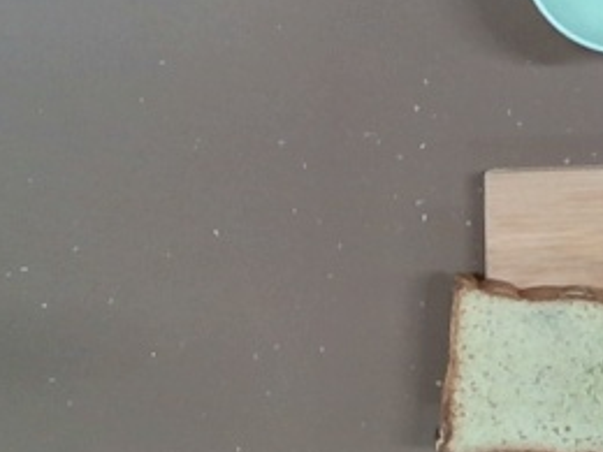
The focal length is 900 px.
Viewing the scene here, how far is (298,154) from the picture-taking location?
56.4 cm

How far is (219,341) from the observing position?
59.9cm

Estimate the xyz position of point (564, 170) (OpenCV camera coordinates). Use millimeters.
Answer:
(160, -34, 529)

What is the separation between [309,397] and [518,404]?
13.7 centimetres

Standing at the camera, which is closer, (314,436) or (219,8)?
(219,8)

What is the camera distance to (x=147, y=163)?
0.579 m

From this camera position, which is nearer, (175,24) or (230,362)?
(175,24)

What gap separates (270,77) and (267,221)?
0.091 m

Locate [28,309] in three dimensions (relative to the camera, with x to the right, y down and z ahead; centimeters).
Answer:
(-17.4, 5.3, 61.2)

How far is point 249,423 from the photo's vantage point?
60.9 centimetres

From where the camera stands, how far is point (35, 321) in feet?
2.012

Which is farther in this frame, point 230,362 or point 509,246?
point 230,362

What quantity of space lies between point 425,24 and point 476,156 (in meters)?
0.087

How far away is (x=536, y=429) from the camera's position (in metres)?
0.548

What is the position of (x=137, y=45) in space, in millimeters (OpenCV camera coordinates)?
(-99, -112, 563)

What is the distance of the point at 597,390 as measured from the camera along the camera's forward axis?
53.8 cm

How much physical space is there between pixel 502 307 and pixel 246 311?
165 millimetres

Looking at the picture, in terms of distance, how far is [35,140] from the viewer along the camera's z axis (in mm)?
586

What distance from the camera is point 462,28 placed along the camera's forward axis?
0.532 metres

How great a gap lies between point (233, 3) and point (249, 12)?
0.44 inches

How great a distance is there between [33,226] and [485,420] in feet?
1.020
